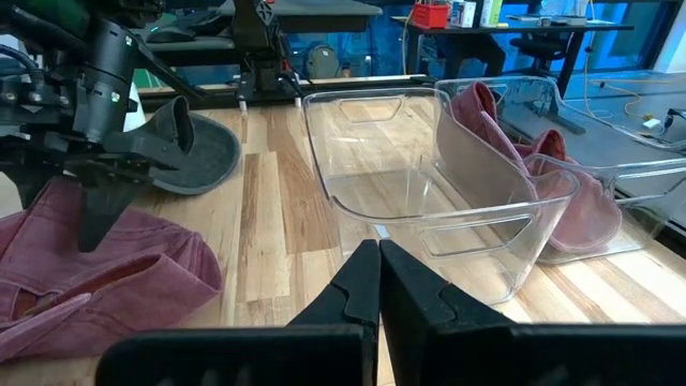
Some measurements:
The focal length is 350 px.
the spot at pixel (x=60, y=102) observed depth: 0.234 metres.
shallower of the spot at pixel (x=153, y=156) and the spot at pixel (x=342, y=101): The spot at pixel (x=153, y=156).
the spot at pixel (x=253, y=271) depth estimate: 0.306 metres.
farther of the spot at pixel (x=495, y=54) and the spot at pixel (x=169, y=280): The spot at pixel (x=495, y=54).
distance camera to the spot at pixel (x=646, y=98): 3.679 metres.
